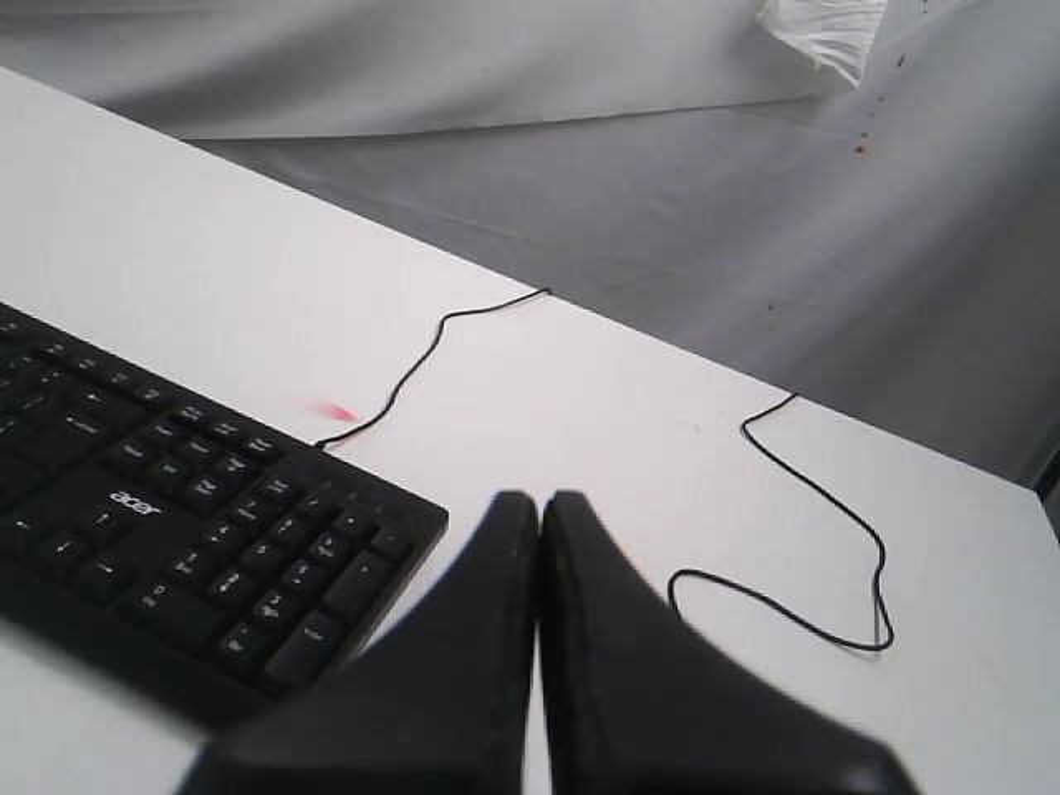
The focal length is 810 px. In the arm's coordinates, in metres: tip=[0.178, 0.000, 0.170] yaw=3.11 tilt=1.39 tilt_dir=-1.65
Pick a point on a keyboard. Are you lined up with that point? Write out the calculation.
Keyboard: at (184, 515)
Spot straight below the gripper: below the image
Offset right in the image ≈ -0.098 m
Offset up in the image ≈ 0.174 m
Image right, in the arm's axes = (cos(yaw), sin(yaw)) = (cos(3.11), sin(3.11)) = (-1.000, 0.032)
Image up, in the arm's axes = (-sin(yaw), cos(yaw)) = (-0.032, -1.000)
Move = offset right × image right + offset up × image up = -0.098 × (-1.000, 0.032) + 0.174 × (-0.032, -1.000) = (0.092, -0.177) m
New position = tip + move = (0.178, 0.000) + (0.092, -0.177) = (0.270, -0.177) m
Length of the move = √(0.092² + (-0.177)²) = 0.199 m
Lined up (within 0.02 m)? 0.199 ≥ 0.02, so no
